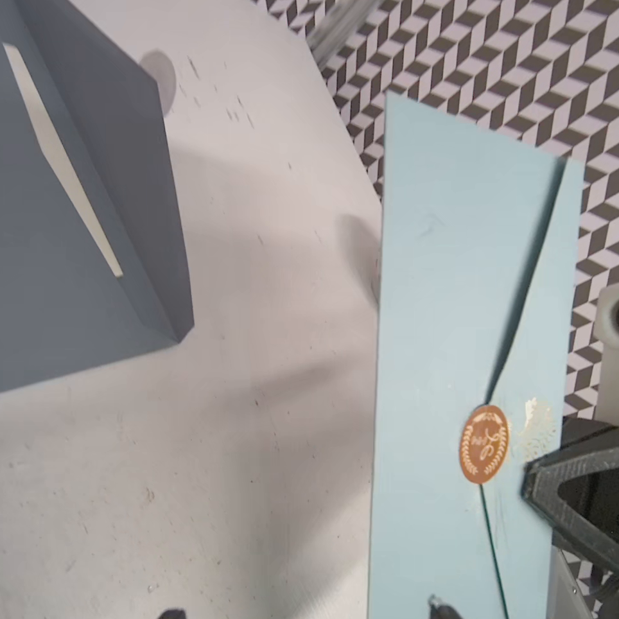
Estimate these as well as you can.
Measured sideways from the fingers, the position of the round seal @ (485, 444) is 3.1 in right.
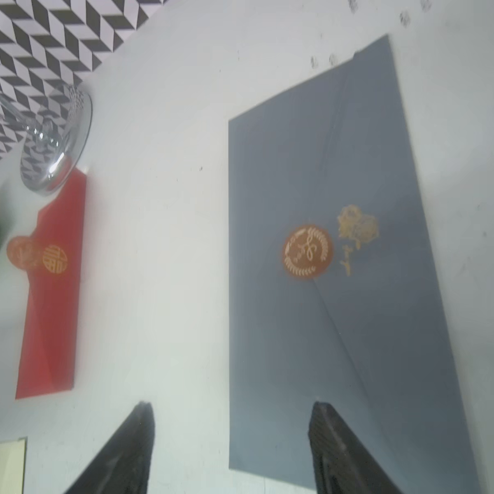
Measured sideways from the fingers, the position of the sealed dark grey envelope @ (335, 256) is 2.4 in right.
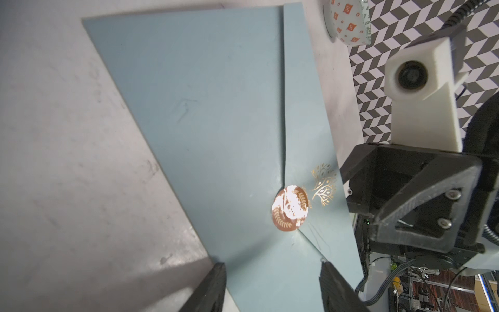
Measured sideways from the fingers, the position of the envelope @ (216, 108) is 1.0 in left.
